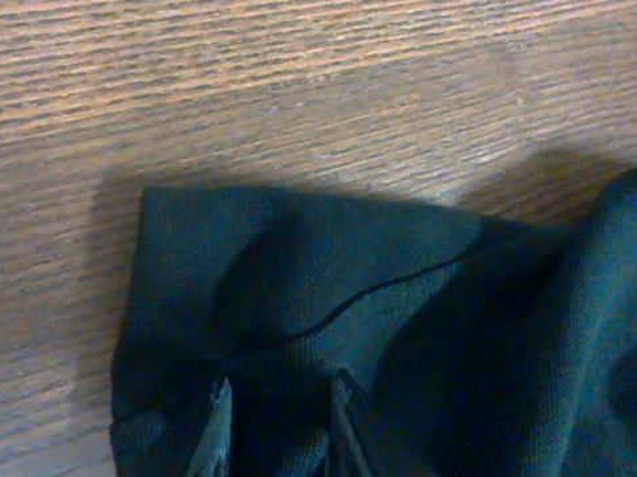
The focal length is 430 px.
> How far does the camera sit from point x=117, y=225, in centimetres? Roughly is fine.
9 cm, roughly.
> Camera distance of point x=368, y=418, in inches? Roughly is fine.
I'd say 3 in.
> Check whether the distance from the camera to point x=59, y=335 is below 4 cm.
no
